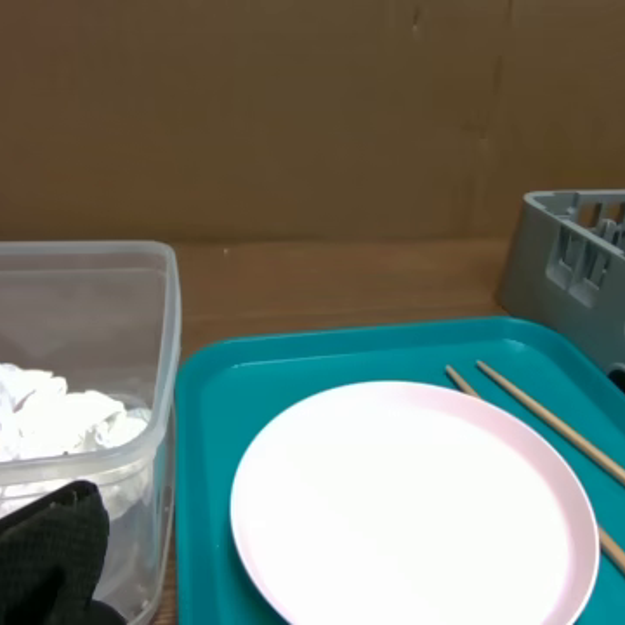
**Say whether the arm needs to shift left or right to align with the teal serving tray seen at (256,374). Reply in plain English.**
To bring the tool in line with the teal serving tray seen at (256,374), nudge it left.

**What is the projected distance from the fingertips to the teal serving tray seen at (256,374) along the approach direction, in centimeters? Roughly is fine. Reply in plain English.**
In the pointing direction, the distance still to close between the jaws and the teal serving tray seen at (256,374) is 27cm.

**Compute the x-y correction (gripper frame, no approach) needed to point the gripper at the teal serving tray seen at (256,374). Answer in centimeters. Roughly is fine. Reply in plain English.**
The in-plane displacement from the gripper axis to the teal serving tray seen at (256,374) amounts to 9cm left and 14cm down.

